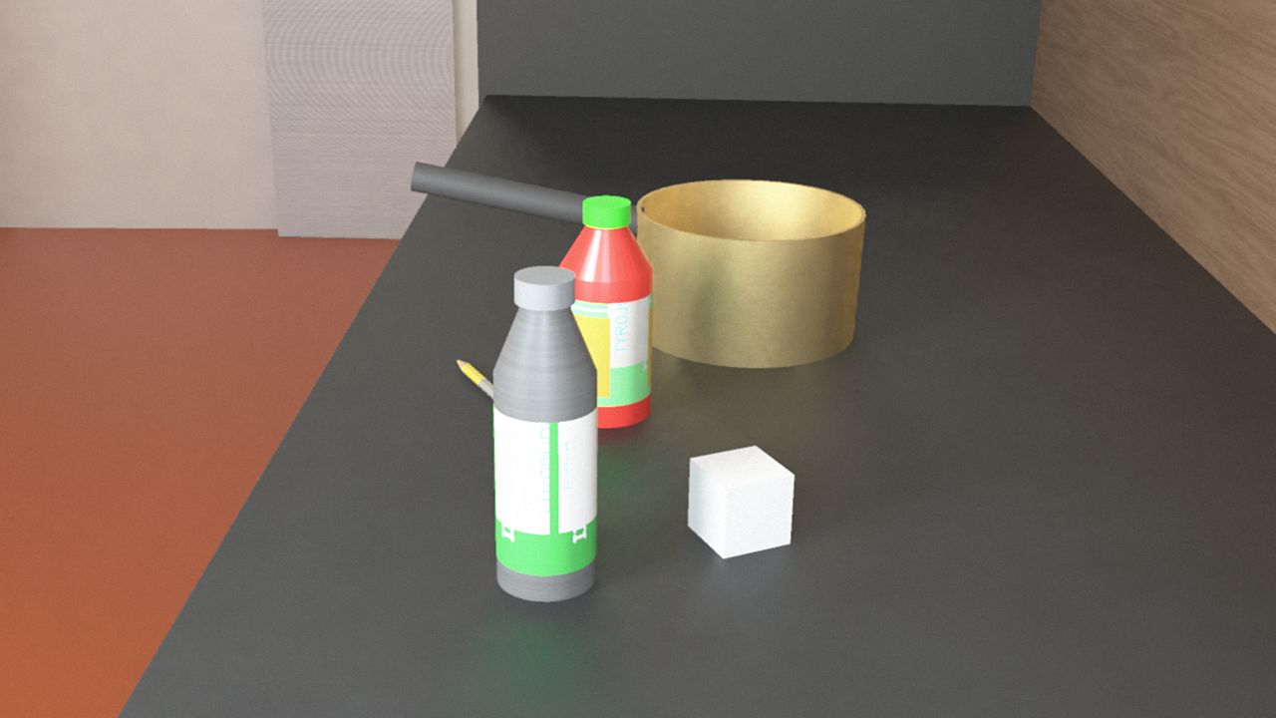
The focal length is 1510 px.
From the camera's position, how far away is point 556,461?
742 millimetres

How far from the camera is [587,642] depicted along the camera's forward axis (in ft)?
2.409

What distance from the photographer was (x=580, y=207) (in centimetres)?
111.3

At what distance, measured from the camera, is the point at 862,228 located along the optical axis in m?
1.100

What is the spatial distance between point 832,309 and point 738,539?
31.5 centimetres

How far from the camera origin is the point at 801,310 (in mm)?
1070

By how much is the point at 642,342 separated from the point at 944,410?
0.213 meters

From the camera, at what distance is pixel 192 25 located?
3.506m

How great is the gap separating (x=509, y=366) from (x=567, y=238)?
0.647 metres

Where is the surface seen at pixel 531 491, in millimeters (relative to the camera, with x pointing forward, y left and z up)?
(748, 53, -65)

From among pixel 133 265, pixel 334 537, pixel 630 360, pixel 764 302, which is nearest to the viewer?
pixel 334 537

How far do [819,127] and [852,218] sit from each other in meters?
0.710

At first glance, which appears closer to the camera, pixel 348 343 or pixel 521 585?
pixel 521 585

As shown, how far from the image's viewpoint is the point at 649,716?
26.67 inches

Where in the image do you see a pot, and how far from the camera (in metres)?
[720, 276], 1.057 metres

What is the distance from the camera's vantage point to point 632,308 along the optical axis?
0.952 m

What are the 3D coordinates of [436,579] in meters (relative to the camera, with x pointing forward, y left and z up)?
(0.789, 0.106, -0.115)

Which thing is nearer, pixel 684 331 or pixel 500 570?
pixel 500 570
